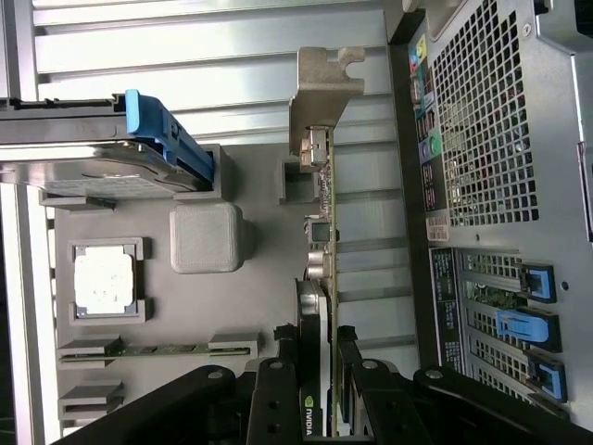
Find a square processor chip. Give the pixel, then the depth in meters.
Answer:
[103,278], 0.268 meters

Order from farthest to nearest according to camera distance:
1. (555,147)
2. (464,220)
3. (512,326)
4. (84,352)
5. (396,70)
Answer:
1. (396,70)
2. (84,352)
3. (464,220)
4. (512,326)
5. (555,147)

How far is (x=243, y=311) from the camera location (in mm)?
288

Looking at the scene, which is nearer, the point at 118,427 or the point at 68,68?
the point at 118,427

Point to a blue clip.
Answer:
(165, 132)

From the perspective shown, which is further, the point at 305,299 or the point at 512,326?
the point at 512,326

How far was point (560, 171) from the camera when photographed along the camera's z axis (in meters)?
0.140

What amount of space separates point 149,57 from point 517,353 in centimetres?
33.0

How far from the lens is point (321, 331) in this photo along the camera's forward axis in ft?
0.454

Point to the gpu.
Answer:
[321,242]

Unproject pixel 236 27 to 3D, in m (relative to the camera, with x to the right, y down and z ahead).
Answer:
(-0.048, -0.164, 0.298)

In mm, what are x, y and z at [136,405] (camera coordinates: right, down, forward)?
(-37, 42, 85)

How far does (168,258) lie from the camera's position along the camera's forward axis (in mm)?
287

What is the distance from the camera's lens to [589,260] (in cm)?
13.0

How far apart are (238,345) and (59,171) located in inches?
6.39

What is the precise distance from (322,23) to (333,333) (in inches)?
10.33

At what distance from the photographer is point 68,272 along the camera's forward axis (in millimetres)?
283

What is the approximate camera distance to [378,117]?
297 millimetres

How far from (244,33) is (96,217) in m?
0.190

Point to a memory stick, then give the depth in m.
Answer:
(158, 350), 0.268 m

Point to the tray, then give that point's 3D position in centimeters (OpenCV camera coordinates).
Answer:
(255,278), at (-3.2, 4.1, 28.9)

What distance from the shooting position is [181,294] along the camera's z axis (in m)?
0.286
